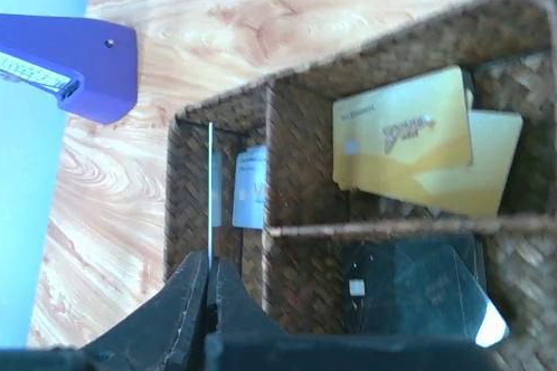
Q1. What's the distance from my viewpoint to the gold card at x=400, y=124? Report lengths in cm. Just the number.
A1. 28.2

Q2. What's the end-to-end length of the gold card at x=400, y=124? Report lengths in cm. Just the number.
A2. 8.5

